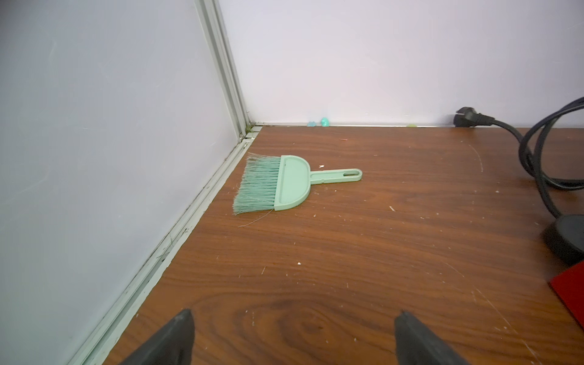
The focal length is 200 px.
To reach the green brush at (284, 182), the hand has to go left.
Along the gripper's pointing direction, the green brush at (284, 182) lies ahead of the fingertips by 238 millimetres.
